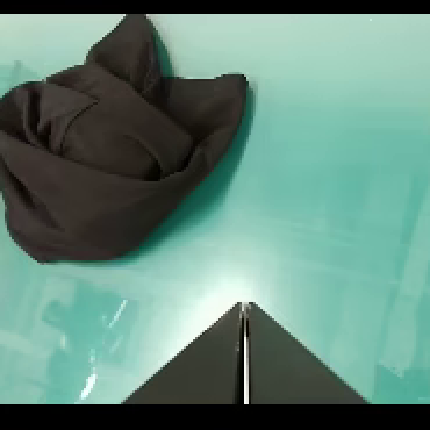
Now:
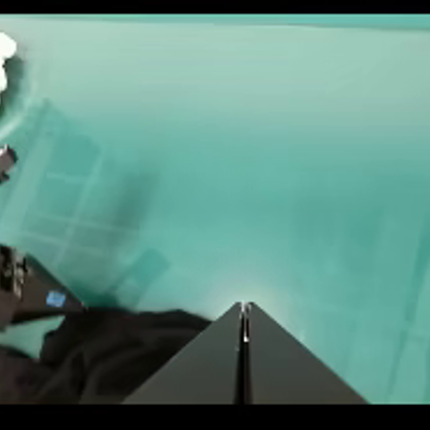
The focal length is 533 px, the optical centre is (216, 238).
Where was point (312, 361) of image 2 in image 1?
on the gripper
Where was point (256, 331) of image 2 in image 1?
on the gripper
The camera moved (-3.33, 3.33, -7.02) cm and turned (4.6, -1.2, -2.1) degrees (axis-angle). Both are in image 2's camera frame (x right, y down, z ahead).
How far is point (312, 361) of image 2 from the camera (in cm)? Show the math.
In image 1: it moves with the camera, so can't triangulate
Estimated depth ≈ 12.1 cm
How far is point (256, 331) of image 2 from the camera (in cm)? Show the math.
In image 1: it moves with the camera, so can't triangulate
Estimated depth ≈ 14.0 cm
